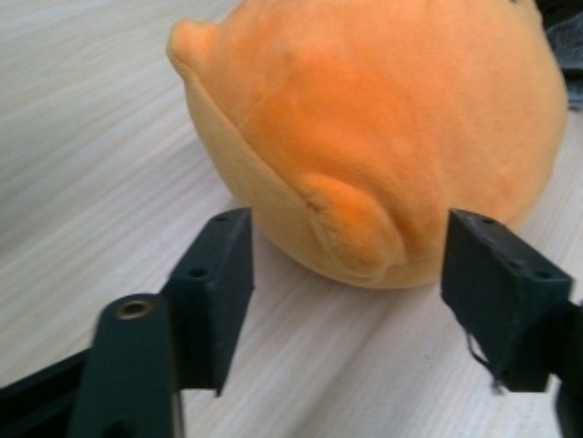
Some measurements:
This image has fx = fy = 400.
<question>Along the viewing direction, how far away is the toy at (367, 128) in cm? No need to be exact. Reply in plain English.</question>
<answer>12 cm.</answer>
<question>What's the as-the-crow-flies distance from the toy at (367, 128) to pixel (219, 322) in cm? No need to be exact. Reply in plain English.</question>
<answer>~8 cm</answer>
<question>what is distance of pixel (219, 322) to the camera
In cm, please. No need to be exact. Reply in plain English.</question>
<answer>Looks like 8 cm.</answer>
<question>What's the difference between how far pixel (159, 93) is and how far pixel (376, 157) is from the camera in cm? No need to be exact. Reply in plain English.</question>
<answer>Pixel (159, 93) is 12 cm farther back.</answer>
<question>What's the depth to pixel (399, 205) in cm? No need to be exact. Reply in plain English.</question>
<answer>12 cm, roughly.</answer>
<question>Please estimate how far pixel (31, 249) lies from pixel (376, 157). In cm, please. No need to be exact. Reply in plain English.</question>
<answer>Close to 15 cm.</answer>
